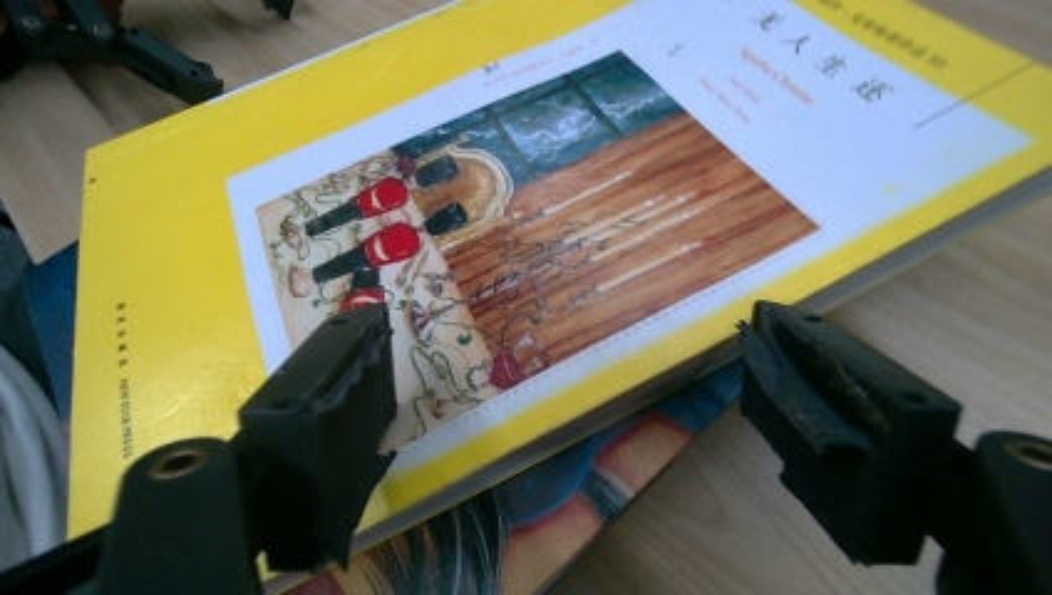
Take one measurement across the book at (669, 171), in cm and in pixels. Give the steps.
Actual size ≈ 22.9 cm
Edges: (75, 410), (991, 42)
Size in the image = √((991 − 75)² + (410 − 42)²) = 987 px
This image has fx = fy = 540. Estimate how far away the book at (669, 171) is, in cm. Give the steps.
Distance from the camera = focal length × actual size / size in the image = 540 × 22.9 / 987 = 12.5 cm
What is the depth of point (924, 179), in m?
0.11
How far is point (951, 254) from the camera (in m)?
0.18
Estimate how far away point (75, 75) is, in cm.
30.5
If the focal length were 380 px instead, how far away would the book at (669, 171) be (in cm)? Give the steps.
Distance from the camera = focal length × actual size / size in the image = 380 × 22.9 / 987 = 8.8 cm
